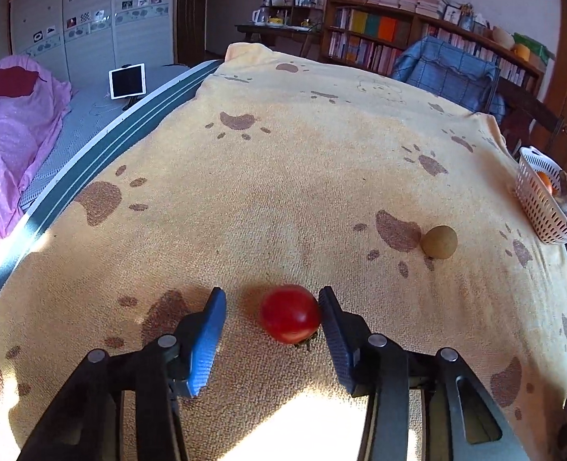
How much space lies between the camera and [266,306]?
111 mm

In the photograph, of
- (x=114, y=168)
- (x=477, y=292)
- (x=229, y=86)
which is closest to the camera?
(x=477, y=292)

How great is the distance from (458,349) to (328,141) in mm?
228

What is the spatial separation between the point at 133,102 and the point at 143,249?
1.352m

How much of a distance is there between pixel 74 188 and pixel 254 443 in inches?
10.03

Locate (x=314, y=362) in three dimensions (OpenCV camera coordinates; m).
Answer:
(0.016, 0.067, 0.114)

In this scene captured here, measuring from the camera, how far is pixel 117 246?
0.136 metres

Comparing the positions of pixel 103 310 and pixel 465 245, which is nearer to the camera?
pixel 103 310

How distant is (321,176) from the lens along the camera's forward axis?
21.3 cm

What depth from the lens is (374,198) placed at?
20.4cm

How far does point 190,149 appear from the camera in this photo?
21.4 centimetres

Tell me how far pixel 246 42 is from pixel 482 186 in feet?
10.046

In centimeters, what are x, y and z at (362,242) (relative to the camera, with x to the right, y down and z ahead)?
(5.6, 0.8, 17.1)

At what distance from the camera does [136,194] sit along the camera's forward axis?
0.168 meters

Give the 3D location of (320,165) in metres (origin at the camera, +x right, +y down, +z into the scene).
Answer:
(0.034, -0.059, 0.222)

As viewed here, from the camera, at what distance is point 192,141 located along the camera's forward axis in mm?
221

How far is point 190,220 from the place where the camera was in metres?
0.162

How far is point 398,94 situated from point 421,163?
0.259 meters

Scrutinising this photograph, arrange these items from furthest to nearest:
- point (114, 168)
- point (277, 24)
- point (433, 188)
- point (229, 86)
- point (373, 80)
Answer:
point (277, 24) → point (373, 80) → point (229, 86) → point (433, 188) → point (114, 168)

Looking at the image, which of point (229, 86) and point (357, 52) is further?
point (357, 52)

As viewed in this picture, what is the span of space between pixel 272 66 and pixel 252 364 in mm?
491

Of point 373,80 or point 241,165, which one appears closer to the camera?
point 241,165

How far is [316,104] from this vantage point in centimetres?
29.9
